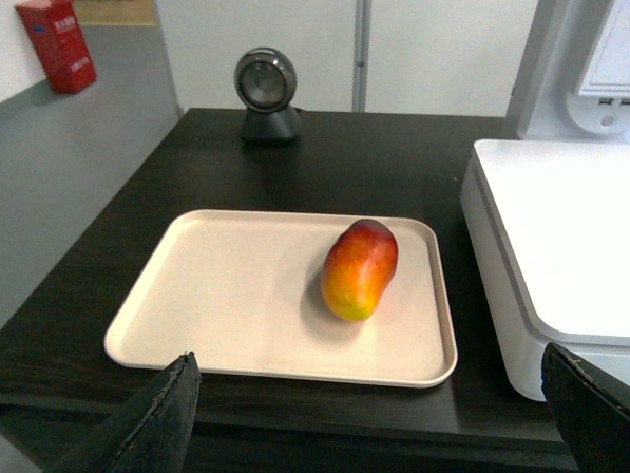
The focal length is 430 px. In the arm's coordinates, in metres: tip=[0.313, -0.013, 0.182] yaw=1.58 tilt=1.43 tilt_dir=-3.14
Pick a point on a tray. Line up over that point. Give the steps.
Tray: at (234, 307)
Going straight down, the gripper lands: below the picture
Offset right in the picture ~ -0.096 m
Offset up in the picture ~ 0.230 m
Picture right, in the arm's axes = (cos(yaw), sin(yaw)) = (cos(1.58), sin(1.58)) = (-0.009, 1.000)
Picture up, in the arm's axes = (-sin(yaw), cos(yaw)) = (-1.000, -0.009)
Move = offset right * picture right + offset up * picture up = -0.096 * (-0.009, 1.000) + 0.230 * (-1.000, -0.009) = (-0.229, -0.098) m
Target = tip + move = (0.313, -0.013) + (-0.229, -0.098) = (0.084, -0.111) m
Length of the move = sqrt((-0.229)**2 + (-0.098)**2) = 0.249 m
Lined up to begin with (within 0.02 m)? 0.249 >= 0.02, so no
